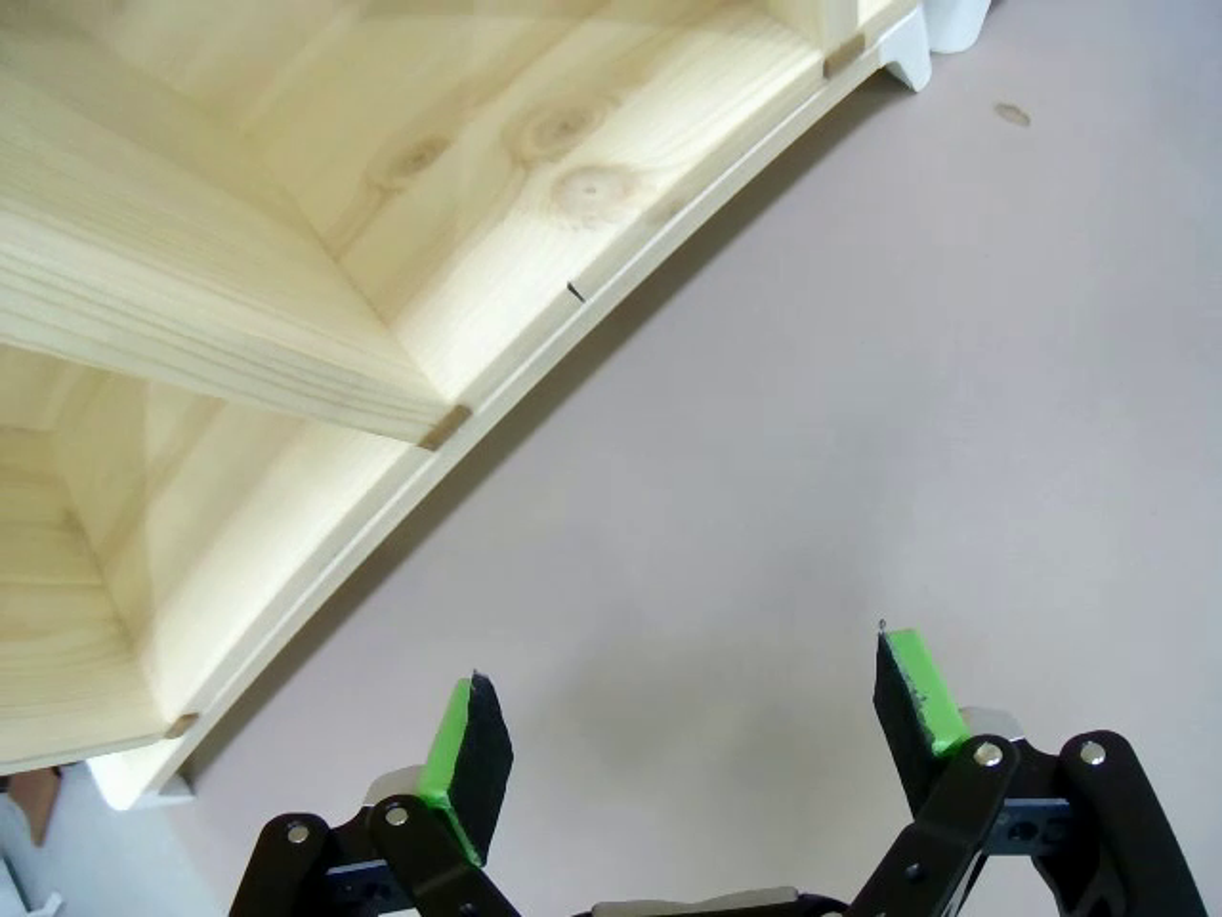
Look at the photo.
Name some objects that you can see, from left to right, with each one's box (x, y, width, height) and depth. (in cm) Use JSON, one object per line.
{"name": "wooden shelf unit", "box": [0, 0, 928, 806], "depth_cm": 16.9}
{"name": "white plastic object", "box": [86, 755, 109, 57], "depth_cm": 28.1}
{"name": "brown object", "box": [418, 405, 54, 46], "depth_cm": 22.1}
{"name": "brown object", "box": [823, 32, 44, 48], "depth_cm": 18.9}
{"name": "white plastic object", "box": [878, 8, 54, 84], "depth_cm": 21.2}

